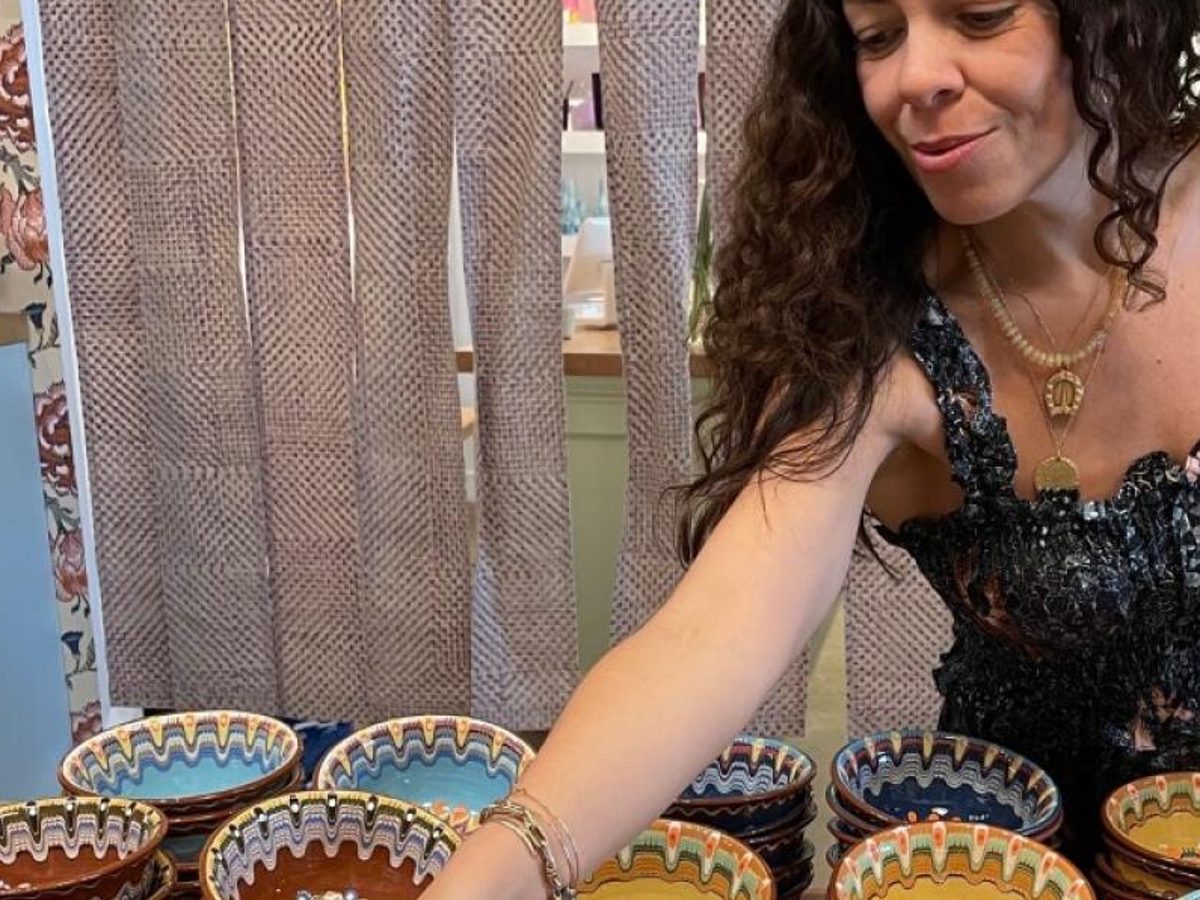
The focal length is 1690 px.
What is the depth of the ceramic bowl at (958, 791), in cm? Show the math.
Edge pixels: (826, 803), (1054, 783)
True size ≈ 21.2 cm
Size in pixels = √((1054 - 826)² + (803 - 783)²) = 229 px
Depth = focal length × true size / size in pixels = 1690 × 21.2 / 229 = 156.5 cm
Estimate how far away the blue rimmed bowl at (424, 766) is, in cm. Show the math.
Edge pixels: (337, 743), (506, 797)
True size ≈ 17.2 cm
Size in pixels = √((506 - 337)² + (797 - 743)²) = 177 px
Depth = focal length × true size / size in pixels = 1690 × 17.2 / 177 = 164.2 cm
